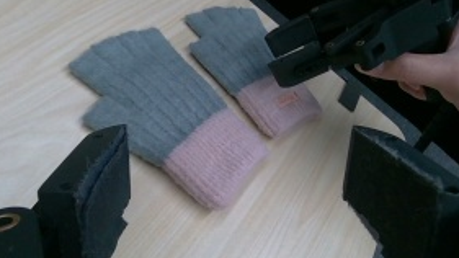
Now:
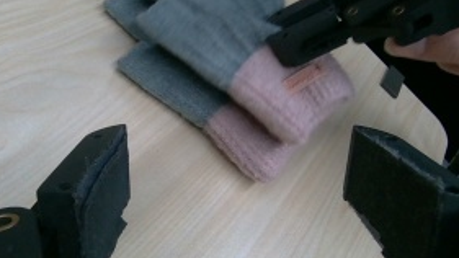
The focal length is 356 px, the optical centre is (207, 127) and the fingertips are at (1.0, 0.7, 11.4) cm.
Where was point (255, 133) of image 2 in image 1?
[207, 167]
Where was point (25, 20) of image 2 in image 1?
[1, 91]
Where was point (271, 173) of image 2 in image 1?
[222, 203]
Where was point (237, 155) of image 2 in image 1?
[192, 189]
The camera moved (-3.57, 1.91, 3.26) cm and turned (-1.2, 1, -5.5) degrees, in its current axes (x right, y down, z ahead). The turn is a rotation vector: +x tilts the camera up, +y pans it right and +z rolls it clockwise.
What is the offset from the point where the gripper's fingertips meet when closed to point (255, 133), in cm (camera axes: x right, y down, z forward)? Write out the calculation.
In image 1: (207, 167)
Lens distortion: small
With the camera's turn undone = (207, 167) rotated by (1.2, -1, 5.5) degrees = (197, 159)
Disparity in x = 197 − 255 = -58 px
Pixels from centre = 197 − 207 = -10 px
Depth = (focal length × move right − pixels from centre × move ahead) ÷ disparity = (356 × (-3.57) − (-10) × 3.26) ÷ (-58) = (-1270.92 − (-32.6)) ÷ (-58) = -1238.32 ÷ (-58) = 21.4 cm
Right of the camera = (x − centre x) × depth ÷ focal length = (255 − 207) × 21.4 ÷ 356 = 2.9 cm
Down from the camera = (y − centre y) × depth ÷ focal length = (133 − 127) × 21.4 ÷ 356 = 0.4 cm
From the fingertips = (right, down, depth) − fingertips = (2.9, 0.4, 21.4) − (1.0, 0.7, 11.4) = (1.9, -0.3, 10.0) cm
Would closing now pinch that exact spot? no
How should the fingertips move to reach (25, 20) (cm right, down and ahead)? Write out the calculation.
In image 1: (1, 91)
Lens distortion: small
With the camera's turn undone = (1, 91) rotated by (1.2, -1, 5.5) degrees = (-3, 63)
Disparity in y = 63 − 20 = 43 px
Pixels from centre = 63 − 127 = -64 px
Depth = (focal length × move down − pixels from centre × move ahead) ÷ disparity = (356 × 1.91 − (-64) × 3.26) ÷ 43 = (679.96 − (-208.64)) ÷ 43 = 888.6 ÷ 43 = 20.7 cm
Right of the camera = (x − centre x) × depth ÷ focal length = (25 − 207) × 20.7 ÷ 356 = -10.6 cm
Down from the camera = (y − centre y) × depth ÷ focal length = (20 − 127) × 20.7 ÷ 356 = -6.2 cm
From the fingertips = (right, down, depth) − fingertips = (-10.6, -6.2, 20.7) − (1.0, 0.7, 11.4) = (-11.6, -6.9, 9.3) cm
Would closing now pinch that exact spot? no
